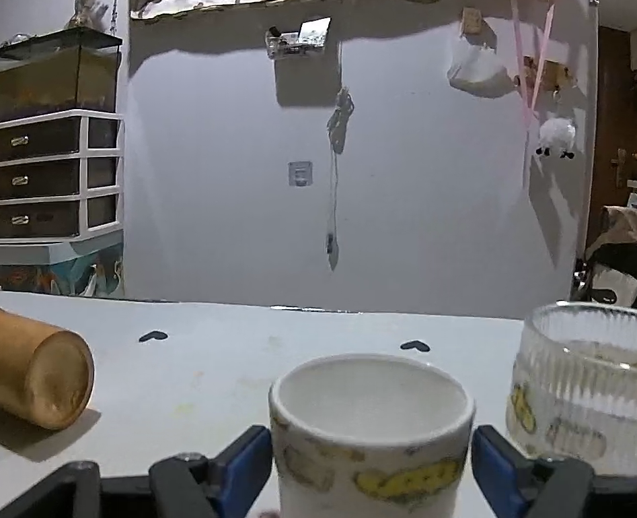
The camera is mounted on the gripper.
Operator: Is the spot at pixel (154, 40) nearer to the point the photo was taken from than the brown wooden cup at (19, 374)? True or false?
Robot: False.
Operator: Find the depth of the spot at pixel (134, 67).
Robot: 115.3 cm.
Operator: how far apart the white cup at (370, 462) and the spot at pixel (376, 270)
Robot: 104.1 cm.
